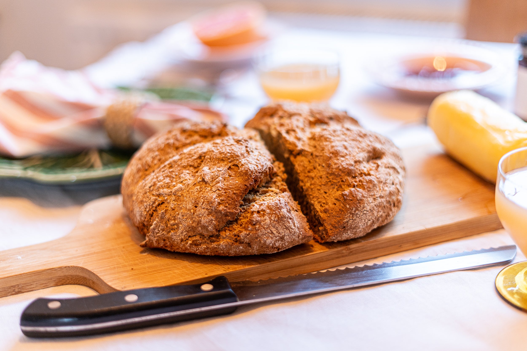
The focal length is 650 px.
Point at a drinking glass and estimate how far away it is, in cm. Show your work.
Location: (299, 75)
Edges: (258, 74), (339, 76)
Apparent size = √((339 − 258)² + (76 − 74)²) = 81 px
Real size ≈ 8.4 cm
Distance from the camera = focal length × real size / apparent size = 650 × 8.4 / 81 = 67.4 cm
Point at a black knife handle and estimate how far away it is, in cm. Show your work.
Location: (126, 309)
Edges: (20, 323), (235, 295)
Apparent size = √((235 − 20)² + (323 − 295)²) = 217 px
Real size ≈ 13.4 cm
Distance from the camera = focal length × real size / apparent size = 650 × 13.4 / 217 = 40.1 cm
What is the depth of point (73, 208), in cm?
54.7
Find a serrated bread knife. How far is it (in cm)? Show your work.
Location: (226, 296)
Edges: (20, 326), (514, 252)
Apparent size = √((514 − 20)² + (326 − 252)²) = 500 px
Real size ≈ 31.4 cm
Distance from the camera = focal length × real size / apparent size = 650 × 31.4 / 500 = 40.8 cm
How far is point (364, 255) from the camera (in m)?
0.460
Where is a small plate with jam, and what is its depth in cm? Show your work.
Location: (439, 69)
Edges: (372, 75), (504, 65)
Apparent size = √((504 − 372)² + (75 − 65)²) = 132 px
Real size ≈ 14.7 cm
Distance from the camera = focal length × real size / apparent size = 650 × 14.7 / 132 = 72.4 cm
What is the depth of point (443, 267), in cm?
43.8
